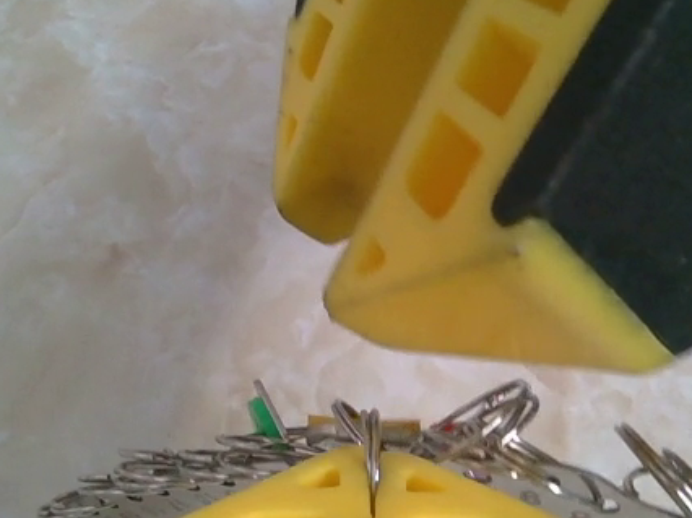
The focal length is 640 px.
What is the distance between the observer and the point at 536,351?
0.236 ft

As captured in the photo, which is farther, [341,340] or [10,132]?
[10,132]

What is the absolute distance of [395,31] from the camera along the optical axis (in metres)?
0.096

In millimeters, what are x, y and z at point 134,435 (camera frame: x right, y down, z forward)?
(-76, 64, 232)

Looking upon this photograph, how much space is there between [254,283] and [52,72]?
170 mm

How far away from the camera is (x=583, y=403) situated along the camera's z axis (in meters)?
0.254

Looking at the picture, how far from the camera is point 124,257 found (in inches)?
10.84

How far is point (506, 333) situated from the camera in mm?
70

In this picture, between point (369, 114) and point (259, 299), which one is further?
point (259, 299)

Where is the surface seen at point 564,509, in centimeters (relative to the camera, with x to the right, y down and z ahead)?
(3.8, 4.4, 11.0)

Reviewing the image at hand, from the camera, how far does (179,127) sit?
0.322 meters

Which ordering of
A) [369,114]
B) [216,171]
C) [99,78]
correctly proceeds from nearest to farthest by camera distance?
1. [369,114]
2. [216,171]
3. [99,78]

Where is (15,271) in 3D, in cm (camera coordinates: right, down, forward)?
(-13.6, 0.5, 26.6)

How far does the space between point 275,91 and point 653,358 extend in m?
0.300

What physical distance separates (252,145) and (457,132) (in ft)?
0.857

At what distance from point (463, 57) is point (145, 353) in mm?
213

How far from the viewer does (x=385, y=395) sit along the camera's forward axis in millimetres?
250

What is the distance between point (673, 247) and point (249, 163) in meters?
0.268

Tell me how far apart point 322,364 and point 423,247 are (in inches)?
7.55

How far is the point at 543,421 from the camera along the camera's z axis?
248 millimetres

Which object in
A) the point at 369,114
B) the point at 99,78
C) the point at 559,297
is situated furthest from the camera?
the point at 99,78

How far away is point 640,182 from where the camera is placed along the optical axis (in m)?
0.054

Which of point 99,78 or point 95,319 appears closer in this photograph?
point 95,319
